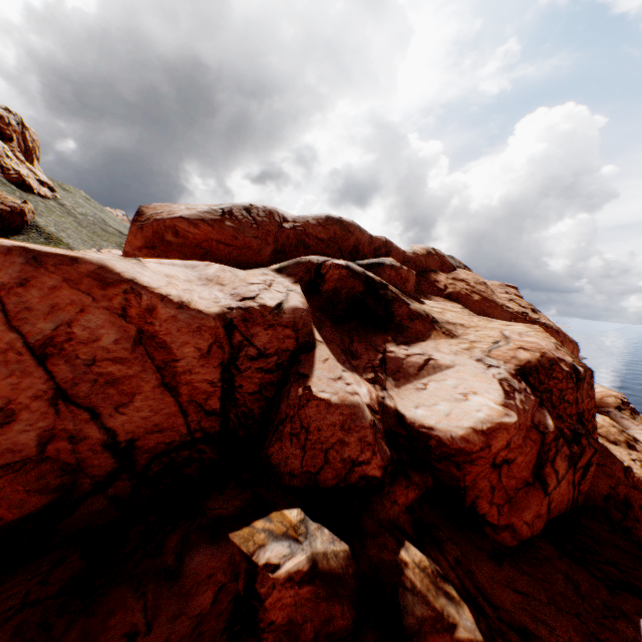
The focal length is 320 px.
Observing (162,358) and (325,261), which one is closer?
(162,358)

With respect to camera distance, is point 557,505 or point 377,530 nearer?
point 377,530

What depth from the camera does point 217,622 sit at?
950 cm

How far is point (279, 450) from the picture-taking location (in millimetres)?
13609

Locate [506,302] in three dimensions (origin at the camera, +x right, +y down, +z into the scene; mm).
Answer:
(19135, -1919, 33188)

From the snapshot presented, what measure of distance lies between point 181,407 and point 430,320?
15972mm

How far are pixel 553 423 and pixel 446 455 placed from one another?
6846 mm

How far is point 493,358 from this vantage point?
18.5 meters

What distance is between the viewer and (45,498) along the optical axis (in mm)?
11516

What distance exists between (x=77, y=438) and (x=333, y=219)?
22.1m

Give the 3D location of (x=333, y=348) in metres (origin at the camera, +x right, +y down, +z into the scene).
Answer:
(0.66, 1.46, 16.95)

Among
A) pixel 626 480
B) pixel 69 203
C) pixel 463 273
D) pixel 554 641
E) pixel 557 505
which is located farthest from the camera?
pixel 69 203

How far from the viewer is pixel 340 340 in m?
18.1

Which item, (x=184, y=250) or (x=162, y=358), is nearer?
(x=162, y=358)

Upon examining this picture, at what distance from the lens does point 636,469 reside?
2027 centimetres

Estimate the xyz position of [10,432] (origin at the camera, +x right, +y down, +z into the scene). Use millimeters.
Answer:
(-11070, 3988, 11445)

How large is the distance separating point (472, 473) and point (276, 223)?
2139cm

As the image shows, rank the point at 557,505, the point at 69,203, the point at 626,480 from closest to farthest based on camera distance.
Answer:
the point at 557,505
the point at 626,480
the point at 69,203

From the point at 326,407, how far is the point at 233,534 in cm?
547

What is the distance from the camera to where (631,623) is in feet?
36.8

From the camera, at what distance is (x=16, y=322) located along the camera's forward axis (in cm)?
1170

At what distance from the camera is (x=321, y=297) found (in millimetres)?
20562

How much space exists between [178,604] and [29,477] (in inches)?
274
